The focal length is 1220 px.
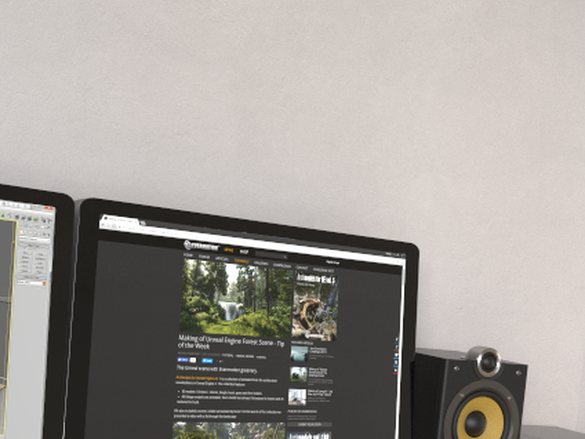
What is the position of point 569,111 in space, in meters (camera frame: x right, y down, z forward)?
(0.66, -0.26, 2.89)

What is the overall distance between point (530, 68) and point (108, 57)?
3.73ft

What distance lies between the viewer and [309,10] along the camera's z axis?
91.0 inches

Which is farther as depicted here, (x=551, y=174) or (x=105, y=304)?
(x=551, y=174)

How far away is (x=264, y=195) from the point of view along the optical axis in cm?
226

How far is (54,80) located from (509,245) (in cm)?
122

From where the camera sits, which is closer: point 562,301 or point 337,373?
point 337,373

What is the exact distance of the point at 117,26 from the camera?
6.66ft

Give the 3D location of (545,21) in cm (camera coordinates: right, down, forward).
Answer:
(59, -46, 281)

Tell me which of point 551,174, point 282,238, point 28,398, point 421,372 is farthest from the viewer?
point 551,174

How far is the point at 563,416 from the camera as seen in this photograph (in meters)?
2.94

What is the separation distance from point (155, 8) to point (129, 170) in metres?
0.27

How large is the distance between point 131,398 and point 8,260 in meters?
0.30

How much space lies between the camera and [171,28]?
82.8 inches

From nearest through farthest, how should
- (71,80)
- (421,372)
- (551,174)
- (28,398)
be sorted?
(28,398)
(71,80)
(421,372)
(551,174)

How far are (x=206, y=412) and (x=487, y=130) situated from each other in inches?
40.5

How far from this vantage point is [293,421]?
2110 millimetres

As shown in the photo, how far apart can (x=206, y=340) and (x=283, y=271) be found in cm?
20

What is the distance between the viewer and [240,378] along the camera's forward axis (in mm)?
2049

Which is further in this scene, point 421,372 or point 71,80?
point 421,372

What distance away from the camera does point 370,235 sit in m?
2.45

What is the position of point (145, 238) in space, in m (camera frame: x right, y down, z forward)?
(-0.23, 0.03, 1.95)

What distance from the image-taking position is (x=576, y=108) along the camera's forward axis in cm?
291
